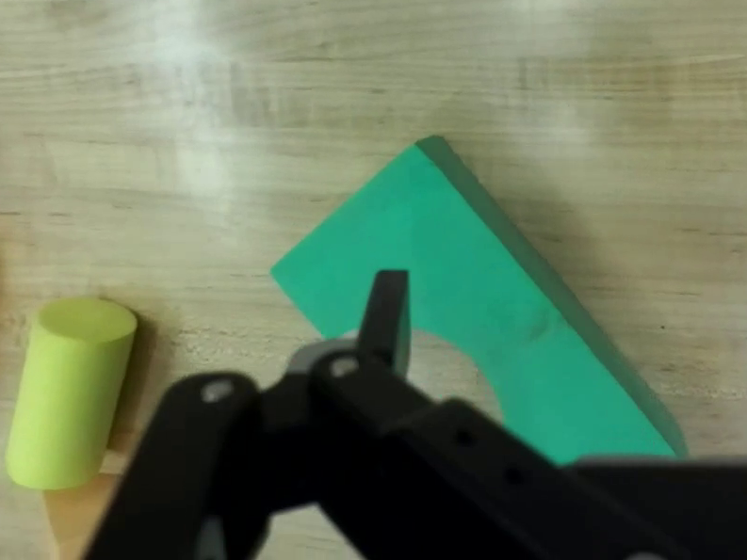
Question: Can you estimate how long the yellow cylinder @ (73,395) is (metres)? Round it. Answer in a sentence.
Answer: The estimate for the length of the yellow cylinder @ (73,395) is 0.08 m.

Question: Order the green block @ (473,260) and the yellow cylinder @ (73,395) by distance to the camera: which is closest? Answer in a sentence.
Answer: Between the green block @ (473,260) and the yellow cylinder @ (73,395), the one that comes first in depth is the green block.

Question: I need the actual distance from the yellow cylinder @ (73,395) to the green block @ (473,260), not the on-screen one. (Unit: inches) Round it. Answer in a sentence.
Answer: A straight line from the yellow cylinder @ (73,395) to the green block @ (473,260) would be 7 in long.

